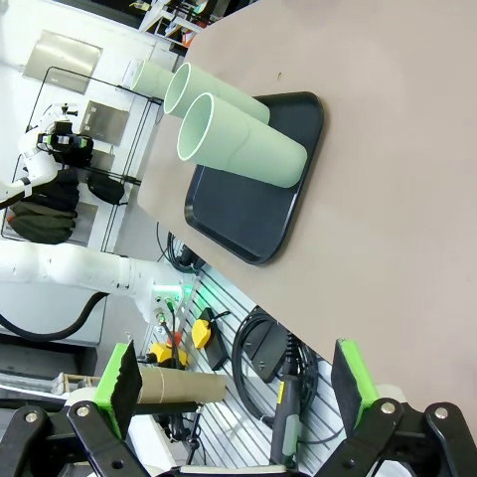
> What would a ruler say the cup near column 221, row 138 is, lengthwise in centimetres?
17.0cm
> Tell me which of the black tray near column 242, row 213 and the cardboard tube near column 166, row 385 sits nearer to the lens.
the black tray
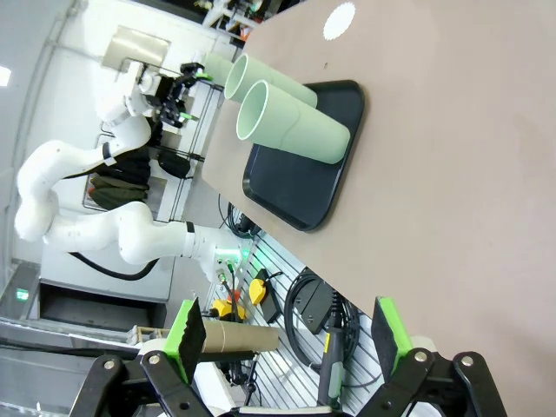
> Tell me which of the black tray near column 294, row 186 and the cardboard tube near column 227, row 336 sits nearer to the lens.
the black tray
